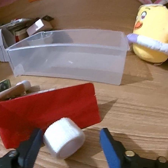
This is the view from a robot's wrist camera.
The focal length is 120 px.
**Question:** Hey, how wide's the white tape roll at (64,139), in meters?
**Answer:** Somewhere near 0.04 meters.

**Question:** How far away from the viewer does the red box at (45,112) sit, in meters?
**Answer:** Somewhere near 0.13 meters.

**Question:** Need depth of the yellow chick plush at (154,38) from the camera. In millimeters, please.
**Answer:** Roughly 187 millimeters.

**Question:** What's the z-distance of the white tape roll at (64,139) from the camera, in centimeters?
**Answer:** That's 10 centimeters.

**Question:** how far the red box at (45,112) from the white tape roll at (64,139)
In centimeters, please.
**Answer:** About 5 centimeters.

